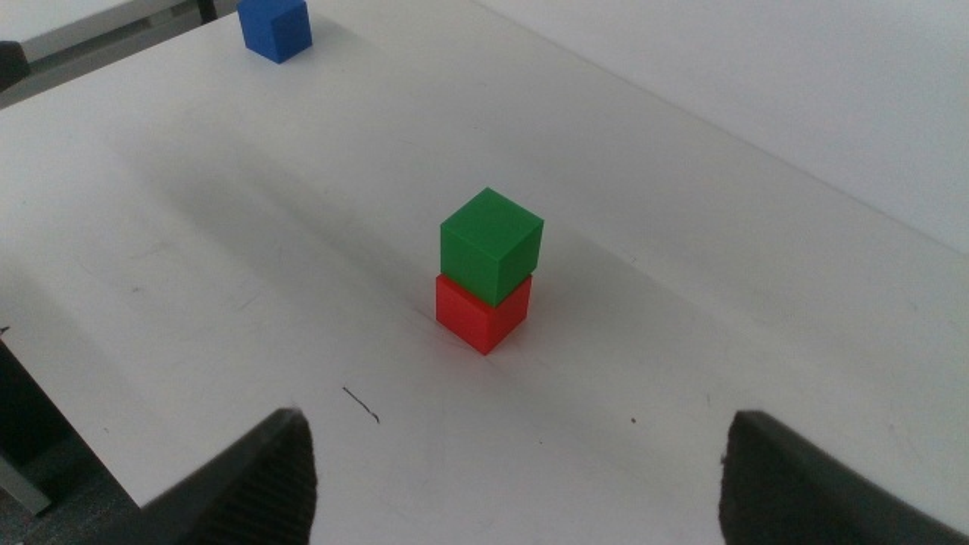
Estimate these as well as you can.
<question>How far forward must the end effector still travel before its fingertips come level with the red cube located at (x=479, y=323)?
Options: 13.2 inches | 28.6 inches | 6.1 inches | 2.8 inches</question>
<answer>13.2 inches</answer>
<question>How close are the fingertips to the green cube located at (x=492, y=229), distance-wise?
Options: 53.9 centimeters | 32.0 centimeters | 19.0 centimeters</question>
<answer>32.0 centimeters</answer>
